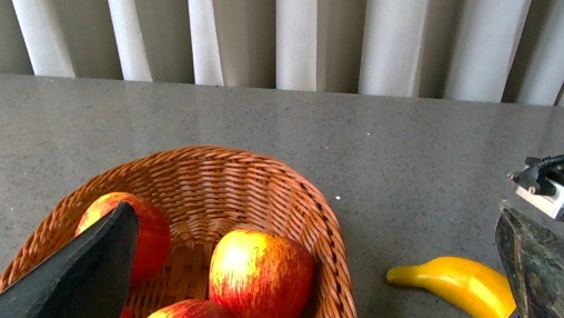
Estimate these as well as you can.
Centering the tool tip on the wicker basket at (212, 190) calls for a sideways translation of 66 mm left.
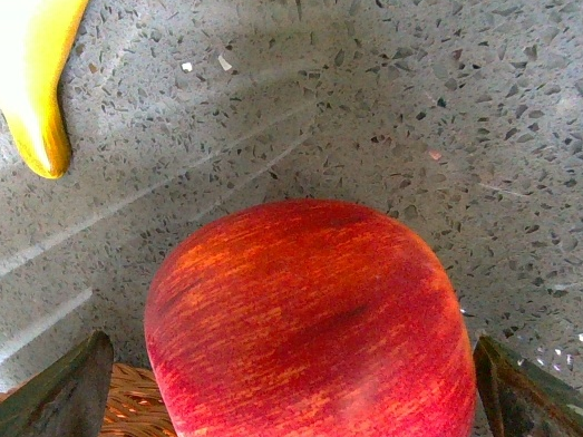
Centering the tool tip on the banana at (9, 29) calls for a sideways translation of 71 mm left.
